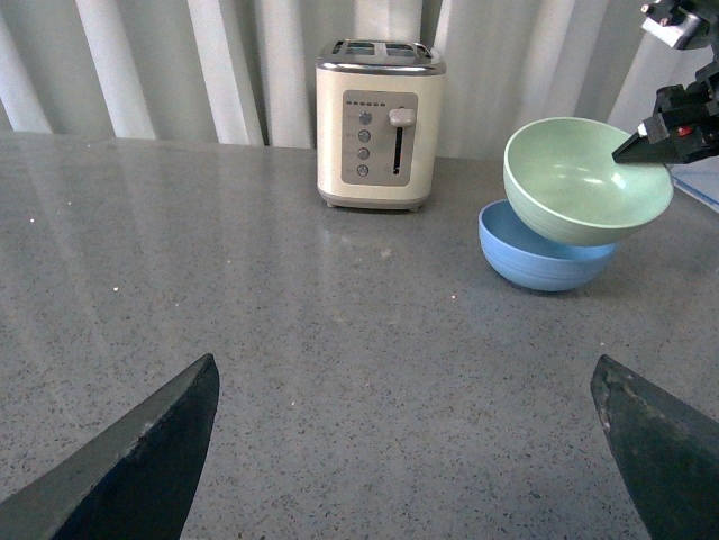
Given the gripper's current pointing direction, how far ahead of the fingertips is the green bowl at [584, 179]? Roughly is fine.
About 36 cm

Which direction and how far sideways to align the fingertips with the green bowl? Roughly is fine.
Right by 22 cm

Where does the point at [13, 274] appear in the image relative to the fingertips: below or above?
Above

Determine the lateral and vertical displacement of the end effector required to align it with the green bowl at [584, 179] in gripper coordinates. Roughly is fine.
Right by 22 cm, then down by 7 cm

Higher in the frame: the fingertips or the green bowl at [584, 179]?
The green bowl at [584, 179]

